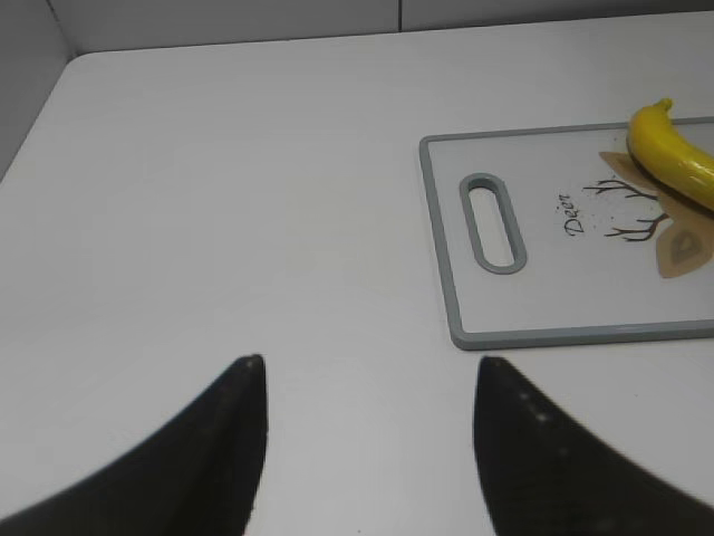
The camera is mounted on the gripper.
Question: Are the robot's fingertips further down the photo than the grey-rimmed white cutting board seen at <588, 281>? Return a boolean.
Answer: true

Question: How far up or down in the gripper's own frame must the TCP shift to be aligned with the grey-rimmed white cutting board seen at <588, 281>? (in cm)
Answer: 9.0 centimetres down

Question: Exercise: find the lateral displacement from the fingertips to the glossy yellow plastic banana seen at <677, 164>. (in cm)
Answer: 24.8 centimetres right

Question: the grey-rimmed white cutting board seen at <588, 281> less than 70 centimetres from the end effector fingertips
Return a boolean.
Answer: true

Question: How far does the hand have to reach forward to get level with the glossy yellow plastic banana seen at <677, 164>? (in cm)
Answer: roughly 33.6 centimetres

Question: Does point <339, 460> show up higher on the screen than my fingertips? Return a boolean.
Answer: false

